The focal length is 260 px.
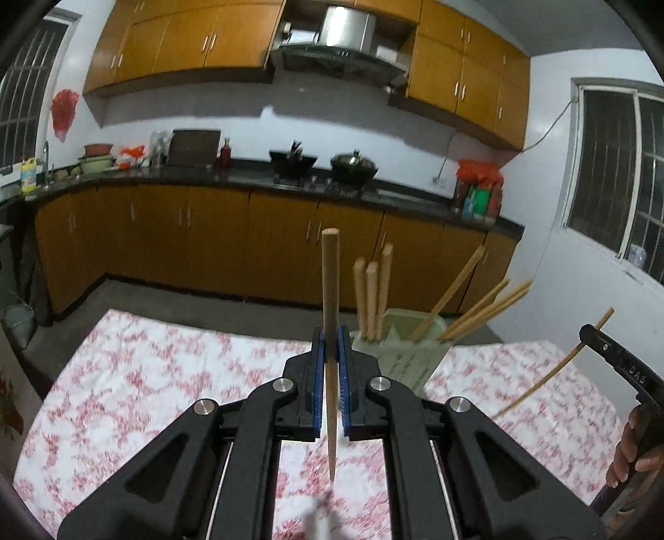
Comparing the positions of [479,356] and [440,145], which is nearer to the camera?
[479,356]

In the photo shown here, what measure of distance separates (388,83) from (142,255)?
6.752 feet

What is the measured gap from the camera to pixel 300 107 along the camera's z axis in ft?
5.239

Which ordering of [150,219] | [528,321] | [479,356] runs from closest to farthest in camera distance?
[479,356] < [150,219] < [528,321]

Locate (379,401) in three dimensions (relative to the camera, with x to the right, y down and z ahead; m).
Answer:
(0.015, 0.042, 0.073)

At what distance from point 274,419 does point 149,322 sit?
46.9cm

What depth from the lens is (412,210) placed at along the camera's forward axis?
143.5cm

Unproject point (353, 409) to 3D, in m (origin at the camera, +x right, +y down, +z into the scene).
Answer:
(0.007, 0.043, 0.070)

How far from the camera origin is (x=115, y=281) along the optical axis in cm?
140.1

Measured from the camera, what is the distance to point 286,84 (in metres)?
1.507

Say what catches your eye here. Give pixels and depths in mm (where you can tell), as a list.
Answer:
- pale green perforated holder (411, 353): 290 mm
- flowered tablecloth (137, 374): 284 mm
- wooden chopstick (331, 283)

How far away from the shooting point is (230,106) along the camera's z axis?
1.523 m

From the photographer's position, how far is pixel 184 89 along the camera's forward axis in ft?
4.558

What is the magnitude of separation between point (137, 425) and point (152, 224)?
1.431 meters

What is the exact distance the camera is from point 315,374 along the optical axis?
0.086m

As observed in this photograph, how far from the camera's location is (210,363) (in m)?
0.357

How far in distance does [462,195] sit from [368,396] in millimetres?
2180

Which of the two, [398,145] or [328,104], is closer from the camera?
[328,104]
